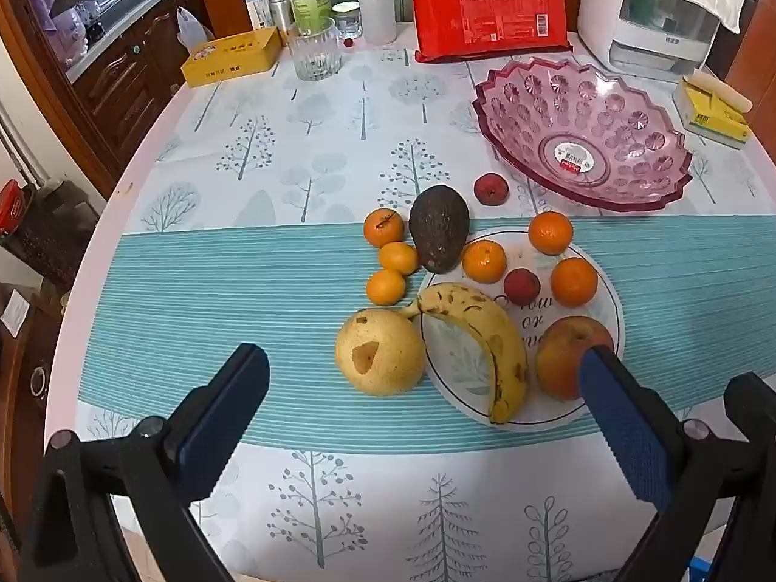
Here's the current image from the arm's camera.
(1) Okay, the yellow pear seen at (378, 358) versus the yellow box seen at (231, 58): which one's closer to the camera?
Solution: the yellow pear
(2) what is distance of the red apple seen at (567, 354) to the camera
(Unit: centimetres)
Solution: approx. 25.9 cm
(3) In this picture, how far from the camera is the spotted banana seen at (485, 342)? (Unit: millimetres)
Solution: approx. 298 mm
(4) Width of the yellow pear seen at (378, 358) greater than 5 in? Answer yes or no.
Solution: no
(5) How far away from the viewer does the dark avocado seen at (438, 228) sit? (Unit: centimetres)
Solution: approx. 33.3 cm
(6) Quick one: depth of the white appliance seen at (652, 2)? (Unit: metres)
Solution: approx. 0.441 m
